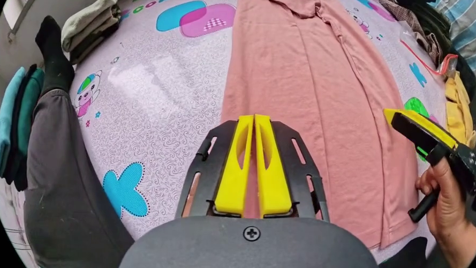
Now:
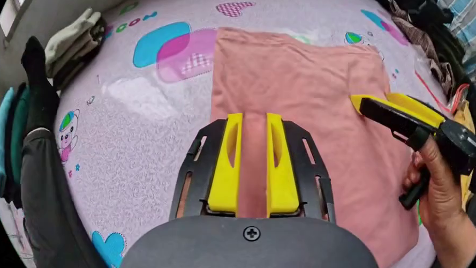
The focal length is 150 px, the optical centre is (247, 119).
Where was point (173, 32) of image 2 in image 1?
[190, 7]
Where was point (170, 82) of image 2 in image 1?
[193, 37]
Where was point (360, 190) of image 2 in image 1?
[358, 107]
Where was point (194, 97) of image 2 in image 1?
[216, 44]
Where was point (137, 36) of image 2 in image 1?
[156, 12]
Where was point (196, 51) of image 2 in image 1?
[213, 18]
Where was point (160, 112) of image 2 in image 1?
[187, 55]
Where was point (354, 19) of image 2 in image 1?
out of view
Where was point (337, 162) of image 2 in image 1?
[333, 84]
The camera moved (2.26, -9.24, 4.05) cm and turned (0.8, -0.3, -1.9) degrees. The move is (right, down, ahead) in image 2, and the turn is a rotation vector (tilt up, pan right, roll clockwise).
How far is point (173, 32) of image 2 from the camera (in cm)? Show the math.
Same point in image 1: (190, 7)
Lens distortion: too large to triangulate
Depth by eye ≈ 24.7 cm
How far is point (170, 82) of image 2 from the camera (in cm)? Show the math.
Same point in image 1: (193, 37)
Lens distortion: too large to triangulate
Depth by eye ≈ 19.7 cm
